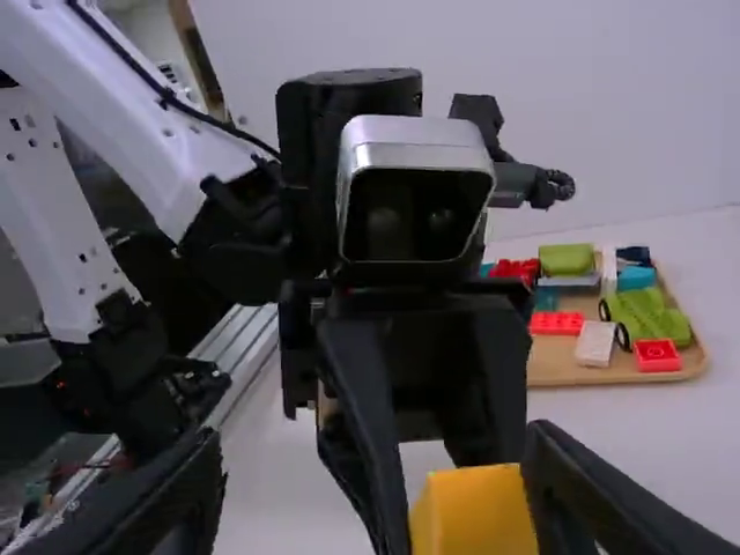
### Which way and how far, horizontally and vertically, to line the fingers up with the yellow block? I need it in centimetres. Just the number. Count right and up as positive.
2, -1

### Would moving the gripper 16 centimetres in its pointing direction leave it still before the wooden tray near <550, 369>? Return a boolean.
true

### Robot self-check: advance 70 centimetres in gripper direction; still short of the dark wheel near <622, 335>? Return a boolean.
false

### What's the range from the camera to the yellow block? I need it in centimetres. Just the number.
9

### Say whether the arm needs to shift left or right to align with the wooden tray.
right

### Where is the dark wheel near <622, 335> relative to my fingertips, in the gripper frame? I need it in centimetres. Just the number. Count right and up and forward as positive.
26, -18, 32

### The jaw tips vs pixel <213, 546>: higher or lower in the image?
higher

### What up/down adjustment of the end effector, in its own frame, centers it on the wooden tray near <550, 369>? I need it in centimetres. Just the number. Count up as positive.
-21

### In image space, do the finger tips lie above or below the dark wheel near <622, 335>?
below

